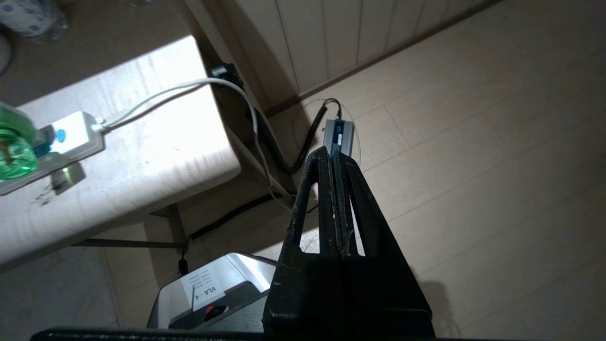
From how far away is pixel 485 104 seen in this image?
1.141m

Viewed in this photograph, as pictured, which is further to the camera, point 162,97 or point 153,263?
point 153,263

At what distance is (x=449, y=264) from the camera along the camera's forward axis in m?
1.048

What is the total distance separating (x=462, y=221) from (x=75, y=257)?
57.64 inches

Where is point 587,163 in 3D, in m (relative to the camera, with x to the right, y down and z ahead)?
(0.976, -0.022, 1.045)

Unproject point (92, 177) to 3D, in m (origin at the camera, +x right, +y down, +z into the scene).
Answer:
(-0.299, 0.010, 0.429)

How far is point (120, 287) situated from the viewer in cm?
112.4

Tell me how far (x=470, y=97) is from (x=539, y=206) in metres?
0.451

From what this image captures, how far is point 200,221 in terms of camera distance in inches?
45.64

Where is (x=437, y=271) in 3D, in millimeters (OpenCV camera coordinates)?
(459, 348, 1050)

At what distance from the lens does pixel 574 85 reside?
1108 mm

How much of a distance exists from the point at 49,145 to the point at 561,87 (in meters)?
1.487

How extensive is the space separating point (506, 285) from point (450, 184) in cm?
37.4

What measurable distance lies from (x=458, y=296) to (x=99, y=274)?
1306mm

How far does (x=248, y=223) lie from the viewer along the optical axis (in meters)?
1.134

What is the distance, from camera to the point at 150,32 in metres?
0.468

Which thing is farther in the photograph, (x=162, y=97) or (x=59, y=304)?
(x=59, y=304)

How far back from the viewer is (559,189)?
3.416 feet

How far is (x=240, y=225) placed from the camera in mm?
1136

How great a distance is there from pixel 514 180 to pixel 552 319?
17.93 inches

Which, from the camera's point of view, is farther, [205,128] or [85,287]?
[85,287]
